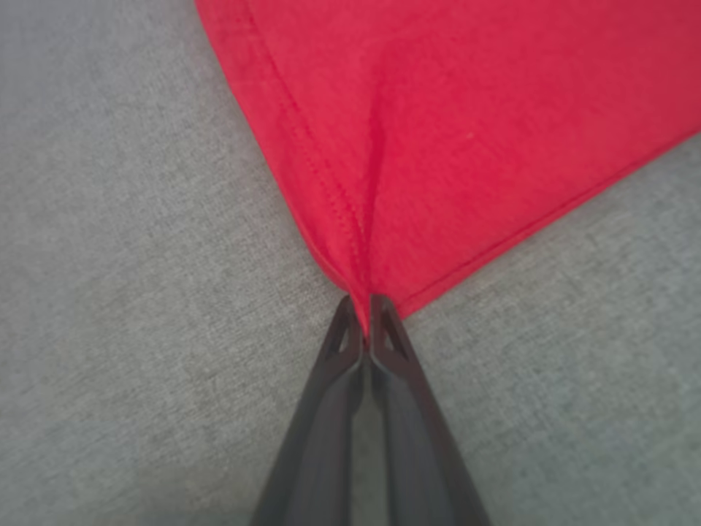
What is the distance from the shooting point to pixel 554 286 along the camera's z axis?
0.095m

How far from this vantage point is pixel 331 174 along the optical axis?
0.360 feet

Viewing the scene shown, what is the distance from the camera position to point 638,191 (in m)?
0.097

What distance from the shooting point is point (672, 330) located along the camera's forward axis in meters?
0.088

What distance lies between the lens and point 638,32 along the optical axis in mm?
104

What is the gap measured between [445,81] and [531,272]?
0.211 feet

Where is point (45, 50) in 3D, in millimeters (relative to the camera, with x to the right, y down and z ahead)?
(-134, -94, 161)

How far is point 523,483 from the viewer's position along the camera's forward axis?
0.086m

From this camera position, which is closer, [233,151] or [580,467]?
[580,467]

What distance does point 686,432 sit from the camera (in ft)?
0.272

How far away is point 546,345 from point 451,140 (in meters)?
0.065

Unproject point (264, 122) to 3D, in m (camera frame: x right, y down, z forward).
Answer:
(-0.027, -0.045, 0.118)

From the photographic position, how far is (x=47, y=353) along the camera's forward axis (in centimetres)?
11.5

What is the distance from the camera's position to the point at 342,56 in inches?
4.66

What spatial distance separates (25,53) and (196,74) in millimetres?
98

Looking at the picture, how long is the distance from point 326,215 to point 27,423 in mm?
113

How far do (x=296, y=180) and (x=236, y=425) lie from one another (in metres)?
0.073

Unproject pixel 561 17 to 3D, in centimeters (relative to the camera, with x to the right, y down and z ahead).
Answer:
(6.7, -7.8, 11.0)

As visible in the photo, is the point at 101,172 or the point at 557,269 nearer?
the point at 557,269

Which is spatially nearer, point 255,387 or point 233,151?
point 255,387

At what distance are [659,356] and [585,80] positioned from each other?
83 mm
